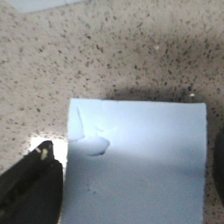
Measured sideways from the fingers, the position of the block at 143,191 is 2 mm to the right.
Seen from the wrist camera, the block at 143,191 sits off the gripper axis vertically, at 8 mm down.
